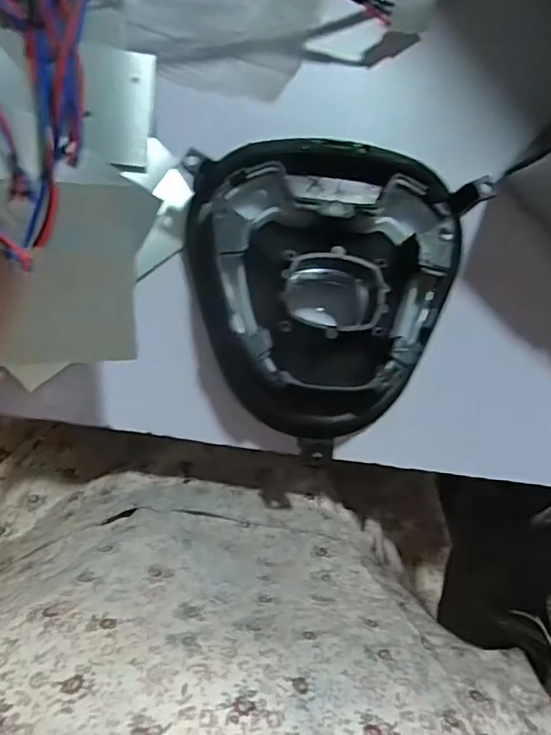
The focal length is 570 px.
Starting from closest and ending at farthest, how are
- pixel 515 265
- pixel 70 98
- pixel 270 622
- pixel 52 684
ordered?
pixel 52 684, pixel 270 622, pixel 70 98, pixel 515 265

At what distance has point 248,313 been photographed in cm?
27.8

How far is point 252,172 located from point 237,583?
0.189 m

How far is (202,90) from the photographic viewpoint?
29.0 cm

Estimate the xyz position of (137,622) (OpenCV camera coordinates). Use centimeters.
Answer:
(-4.9, 9.0, 20.1)

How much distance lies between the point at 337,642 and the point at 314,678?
0.020 metres

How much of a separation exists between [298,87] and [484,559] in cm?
81.6

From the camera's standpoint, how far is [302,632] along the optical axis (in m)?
0.216

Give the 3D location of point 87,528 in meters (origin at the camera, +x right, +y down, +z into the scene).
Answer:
(-0.095, 0.082, 0.289)

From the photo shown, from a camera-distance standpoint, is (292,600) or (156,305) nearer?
(292,600)

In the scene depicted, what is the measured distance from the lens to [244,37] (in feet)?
0.963

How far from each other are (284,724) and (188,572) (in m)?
0.078

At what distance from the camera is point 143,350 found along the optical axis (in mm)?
295

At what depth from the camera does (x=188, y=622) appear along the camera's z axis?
0.210 m

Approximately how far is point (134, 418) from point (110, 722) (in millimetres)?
151

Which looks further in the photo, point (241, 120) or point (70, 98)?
point (241, 120)

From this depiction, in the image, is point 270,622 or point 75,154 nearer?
point 270,622

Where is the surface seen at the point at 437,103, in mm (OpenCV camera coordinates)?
(87, -141, 306)

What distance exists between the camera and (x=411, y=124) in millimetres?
305

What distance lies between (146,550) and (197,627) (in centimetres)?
5.0

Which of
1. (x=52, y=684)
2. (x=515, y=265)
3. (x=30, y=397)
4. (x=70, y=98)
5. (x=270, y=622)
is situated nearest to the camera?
(x=52, y=684)

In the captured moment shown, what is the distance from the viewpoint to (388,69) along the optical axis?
300 millimetres

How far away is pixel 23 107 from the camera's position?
0.823 feet
